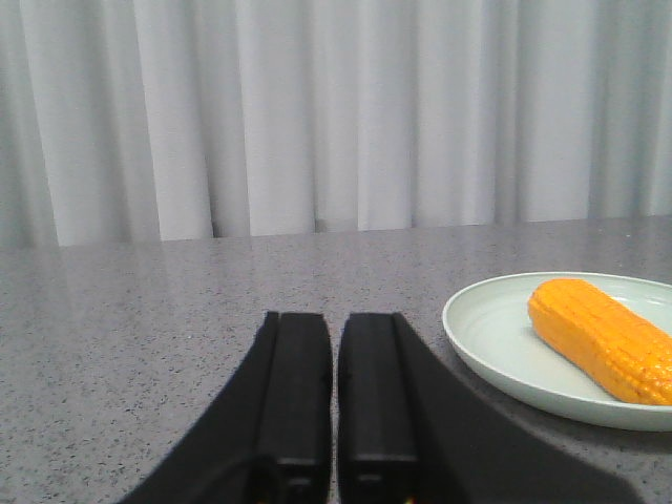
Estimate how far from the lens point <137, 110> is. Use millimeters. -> 681 millimeters
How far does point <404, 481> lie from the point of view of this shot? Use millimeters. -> 75 millimeters
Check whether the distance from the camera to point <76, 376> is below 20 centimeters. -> No
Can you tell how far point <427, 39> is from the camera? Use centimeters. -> 66.1 centimeters
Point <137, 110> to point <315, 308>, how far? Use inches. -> 15.8 inches
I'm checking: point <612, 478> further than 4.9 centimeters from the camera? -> Yes
